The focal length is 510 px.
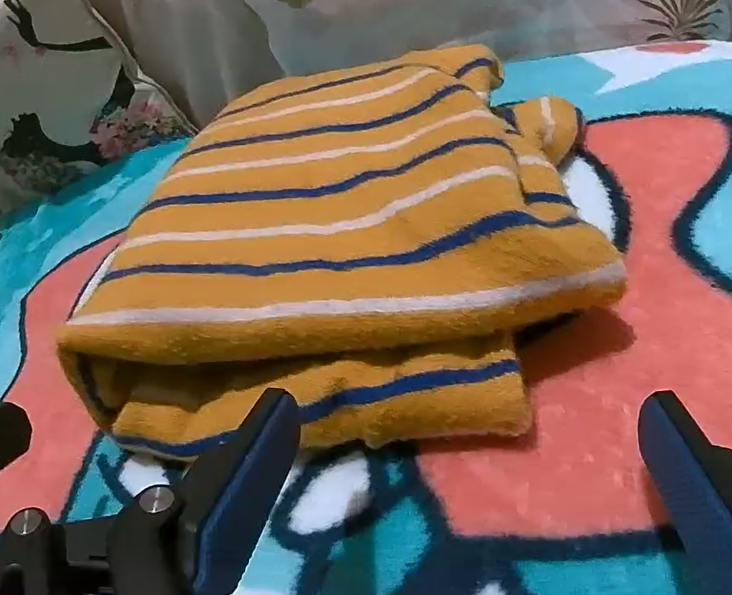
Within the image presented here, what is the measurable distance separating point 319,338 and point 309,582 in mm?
73

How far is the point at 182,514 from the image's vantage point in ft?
0.251

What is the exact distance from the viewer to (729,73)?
25.0 centimetres

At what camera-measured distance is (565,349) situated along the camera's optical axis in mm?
163

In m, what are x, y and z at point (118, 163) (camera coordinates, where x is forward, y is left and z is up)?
(0.529, 0.294, 0.145)

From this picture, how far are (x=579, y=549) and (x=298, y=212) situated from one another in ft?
0.483

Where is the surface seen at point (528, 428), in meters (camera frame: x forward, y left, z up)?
(0.137, -0.045, -0.038)

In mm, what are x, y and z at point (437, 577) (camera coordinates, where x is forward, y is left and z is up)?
(121, -16, -75)

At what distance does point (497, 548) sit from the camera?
0.122 metres

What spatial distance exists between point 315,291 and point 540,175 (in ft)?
0.325

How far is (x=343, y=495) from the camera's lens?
148 millimetres

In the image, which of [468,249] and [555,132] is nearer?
[468,249]

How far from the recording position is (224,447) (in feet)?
0.313

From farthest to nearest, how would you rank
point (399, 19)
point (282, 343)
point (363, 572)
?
point (399, 19) > point (282, 343) > point (363, 572)

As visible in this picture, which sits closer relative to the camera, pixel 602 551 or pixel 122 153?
pixel 602 551

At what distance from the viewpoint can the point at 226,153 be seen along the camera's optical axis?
22.2 cm

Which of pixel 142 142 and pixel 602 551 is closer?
pixel 602 551

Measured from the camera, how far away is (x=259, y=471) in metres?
0.095

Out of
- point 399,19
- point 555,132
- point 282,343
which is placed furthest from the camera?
point 399,19

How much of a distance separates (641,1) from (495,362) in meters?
0.354

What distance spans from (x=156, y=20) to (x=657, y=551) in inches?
23.71

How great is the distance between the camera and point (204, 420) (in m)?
0.169

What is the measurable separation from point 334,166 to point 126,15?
44.3 centimetres
